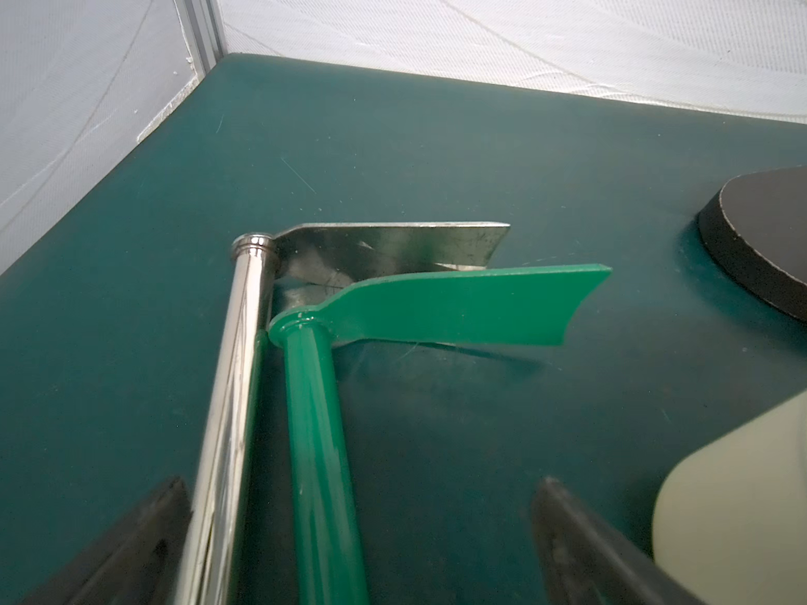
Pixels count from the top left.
Should a gripper that must stay clear of the chrome shaft at [206, 586] avoid moving left from the green shaft at [328, 540], as seen by the camera?
(A) no
(B) yes
Answer: (B) yes
To centre the chrome shaft at [206, 586] by extending the frame, which side should I extend, right or left?
(A) right
(B) left
Answer: (B) left
